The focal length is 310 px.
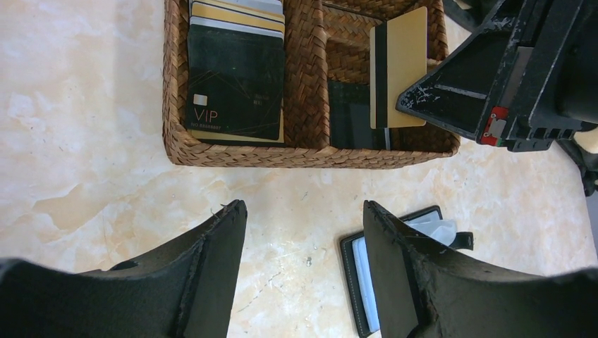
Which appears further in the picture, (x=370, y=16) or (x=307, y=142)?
(x=370, y=16)

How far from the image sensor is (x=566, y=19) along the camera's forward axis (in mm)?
127

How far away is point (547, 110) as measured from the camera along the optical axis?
0.478 feet

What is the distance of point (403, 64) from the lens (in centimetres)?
23.2

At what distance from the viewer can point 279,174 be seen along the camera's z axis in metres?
0.294

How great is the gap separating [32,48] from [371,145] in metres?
0.301

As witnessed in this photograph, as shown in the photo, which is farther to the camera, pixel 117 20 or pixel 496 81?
pixel 117 20

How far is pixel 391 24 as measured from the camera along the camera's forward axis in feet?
0.768

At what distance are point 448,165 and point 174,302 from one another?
40.6 centimetres

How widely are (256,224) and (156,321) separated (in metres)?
0.218

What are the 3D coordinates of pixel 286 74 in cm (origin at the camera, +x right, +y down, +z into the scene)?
(-1.7, -9.2, 29.4)

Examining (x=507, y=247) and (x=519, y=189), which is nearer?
(x=507, y=247)

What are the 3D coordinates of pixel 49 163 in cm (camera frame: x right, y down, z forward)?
(-18.2, -0.4, 21.5)

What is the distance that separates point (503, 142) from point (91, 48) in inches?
11.53

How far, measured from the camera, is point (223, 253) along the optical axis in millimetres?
107

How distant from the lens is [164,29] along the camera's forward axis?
0.255 meters

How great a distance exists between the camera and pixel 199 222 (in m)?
0.257
